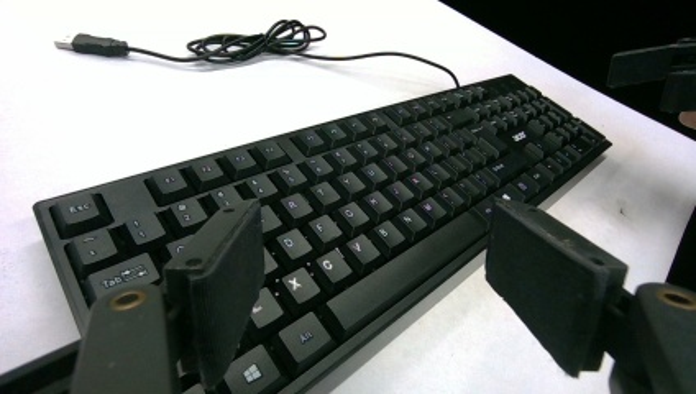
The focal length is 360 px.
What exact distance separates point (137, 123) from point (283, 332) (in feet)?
0.562

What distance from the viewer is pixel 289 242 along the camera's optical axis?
16.9 centimetres

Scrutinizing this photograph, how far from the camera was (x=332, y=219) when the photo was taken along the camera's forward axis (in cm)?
19.0

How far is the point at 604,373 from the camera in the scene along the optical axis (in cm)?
18.6

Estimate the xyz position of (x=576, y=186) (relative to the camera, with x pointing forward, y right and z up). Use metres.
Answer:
(0.310, 0.200, 0.010)

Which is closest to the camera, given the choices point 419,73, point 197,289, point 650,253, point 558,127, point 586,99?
point 197,289

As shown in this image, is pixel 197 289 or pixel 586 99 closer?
pixel 197 289

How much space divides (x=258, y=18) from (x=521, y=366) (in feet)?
1.272

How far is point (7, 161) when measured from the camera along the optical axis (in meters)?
0.184

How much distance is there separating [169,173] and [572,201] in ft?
0.977

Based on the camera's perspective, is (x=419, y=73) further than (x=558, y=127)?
Yes

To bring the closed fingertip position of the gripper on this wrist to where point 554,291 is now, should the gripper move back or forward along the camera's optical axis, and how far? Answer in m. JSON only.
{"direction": "back", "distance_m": 0.038}

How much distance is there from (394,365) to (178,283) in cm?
12.4

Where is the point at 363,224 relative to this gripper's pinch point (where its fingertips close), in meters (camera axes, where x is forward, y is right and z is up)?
(0.075, -0.001, -0.007)

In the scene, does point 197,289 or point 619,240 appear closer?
point 197,289

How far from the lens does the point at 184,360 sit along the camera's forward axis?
7.0cm

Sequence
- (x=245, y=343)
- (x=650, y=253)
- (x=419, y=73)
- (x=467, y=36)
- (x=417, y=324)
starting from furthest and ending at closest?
(x=467, y=36)
(x=419, y=73)
(x=650, y=253)
(x=417, y=324)
(x=245, y=343)

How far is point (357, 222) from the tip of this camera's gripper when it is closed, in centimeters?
7.3

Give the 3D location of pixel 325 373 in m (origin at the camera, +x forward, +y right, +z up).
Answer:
(0.140, -0.009, -0.070)

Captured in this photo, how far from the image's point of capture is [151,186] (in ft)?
0.566

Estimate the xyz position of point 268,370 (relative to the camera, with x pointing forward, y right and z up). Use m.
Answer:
(0.130, -0.029, -0.064)

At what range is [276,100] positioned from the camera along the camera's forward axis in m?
0.282

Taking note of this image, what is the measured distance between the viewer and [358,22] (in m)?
0.443

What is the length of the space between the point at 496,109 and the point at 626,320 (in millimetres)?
291

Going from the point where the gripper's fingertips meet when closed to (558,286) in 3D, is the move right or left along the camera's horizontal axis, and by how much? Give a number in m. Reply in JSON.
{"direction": "right", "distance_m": 0.034}

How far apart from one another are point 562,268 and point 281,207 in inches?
5.31

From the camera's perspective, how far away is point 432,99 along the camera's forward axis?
0.994 ft
